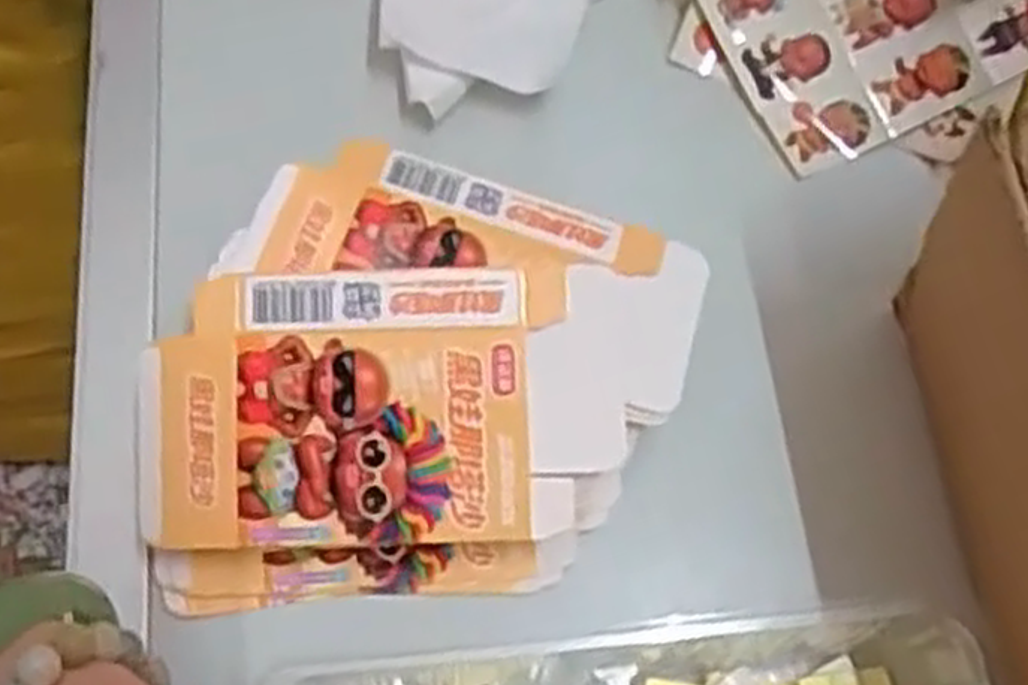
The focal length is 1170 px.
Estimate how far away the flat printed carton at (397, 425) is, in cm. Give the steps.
Edge pixels: (140, 479), (598, 470)
True size ≈ 14.2 cm
Apparent size = √((598 − 140)² + (479 − 470)²) = 458 px
Distance from the camera = focal length × true size ÷ apparent size = 1170 × 14.2 ÷ 458 = 36.3 cm
